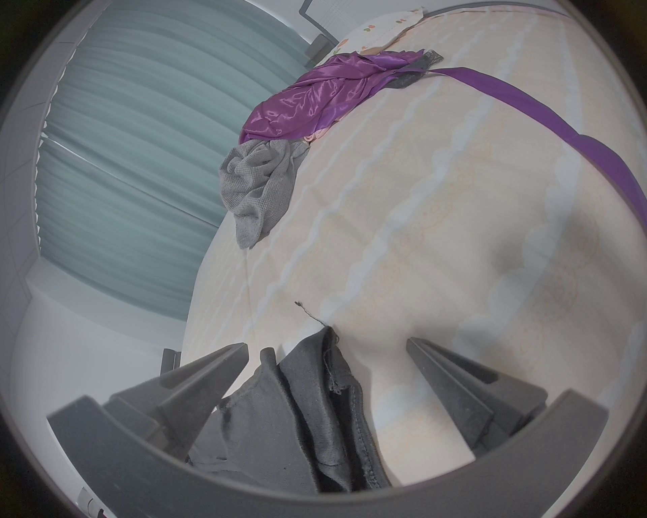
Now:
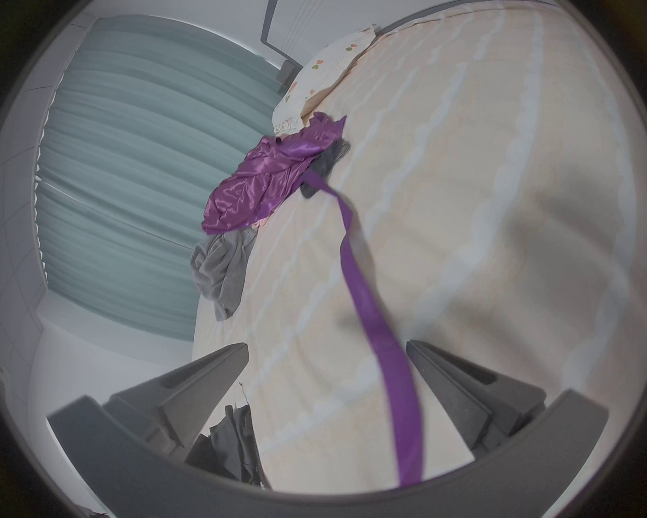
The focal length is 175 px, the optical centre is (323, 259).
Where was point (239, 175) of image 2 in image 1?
[302, 83]
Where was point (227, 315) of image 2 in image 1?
[261, 234]
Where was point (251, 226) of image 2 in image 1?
[303, 138]
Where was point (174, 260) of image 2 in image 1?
[176, 228]
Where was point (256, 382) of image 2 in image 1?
[357, 271]
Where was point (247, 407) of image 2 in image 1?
[328, 331]
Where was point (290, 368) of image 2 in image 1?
[467, 188]
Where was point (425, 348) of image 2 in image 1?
on the gripper
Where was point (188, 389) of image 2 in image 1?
on the gripper
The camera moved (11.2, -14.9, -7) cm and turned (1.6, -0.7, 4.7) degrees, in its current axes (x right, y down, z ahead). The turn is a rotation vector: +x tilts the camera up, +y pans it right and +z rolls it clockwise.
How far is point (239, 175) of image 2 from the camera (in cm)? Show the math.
In image 1: (302, 83)
Lens distortion: too large to triangulate
Depth ≈ 33.0 cm
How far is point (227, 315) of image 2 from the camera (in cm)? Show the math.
In image 1: (261, 234)
Lens distortion: too large to triangulate
Depth ≈ 34.6 cm
